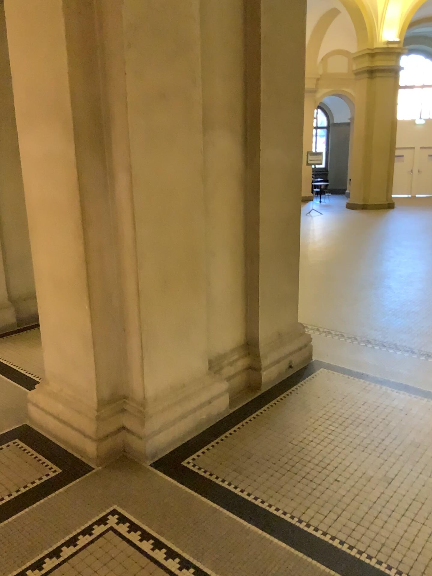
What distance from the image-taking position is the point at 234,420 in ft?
9.77

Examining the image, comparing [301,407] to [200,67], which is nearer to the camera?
[200,67]

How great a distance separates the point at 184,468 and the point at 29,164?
1789 mm

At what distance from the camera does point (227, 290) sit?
320 cm

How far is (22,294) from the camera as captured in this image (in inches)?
192

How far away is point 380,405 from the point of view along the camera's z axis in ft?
10.2

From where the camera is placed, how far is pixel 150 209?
247 centimetres

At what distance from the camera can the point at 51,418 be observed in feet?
9.33

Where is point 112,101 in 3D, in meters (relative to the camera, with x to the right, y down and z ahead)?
(-0.49, -0.87, 2.29)

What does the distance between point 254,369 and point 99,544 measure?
1649mm

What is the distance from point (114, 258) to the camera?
98.6 inches

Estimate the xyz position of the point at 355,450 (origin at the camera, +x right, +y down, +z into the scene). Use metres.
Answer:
(0.78, 0.93, 2.65)

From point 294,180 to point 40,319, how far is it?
1984 mm

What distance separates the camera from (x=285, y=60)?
10.4ft

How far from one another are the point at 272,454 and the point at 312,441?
0.28 m

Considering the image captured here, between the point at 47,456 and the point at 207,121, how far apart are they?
211 centimetres

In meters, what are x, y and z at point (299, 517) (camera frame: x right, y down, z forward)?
(0.38, 1.06, 2.15)

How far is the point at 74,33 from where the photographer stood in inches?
86.5

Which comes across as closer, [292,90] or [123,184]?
[123,184]

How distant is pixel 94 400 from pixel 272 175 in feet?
6.09

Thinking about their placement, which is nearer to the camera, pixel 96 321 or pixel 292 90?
pixel 96 321

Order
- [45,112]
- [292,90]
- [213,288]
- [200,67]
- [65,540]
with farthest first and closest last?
1. [292,90]
2. [213,288]
3. [200,67]
4. [45,112]
5. [65,540]

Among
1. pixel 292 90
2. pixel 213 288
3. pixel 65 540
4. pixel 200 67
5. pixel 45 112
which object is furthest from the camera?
pixel 292 90
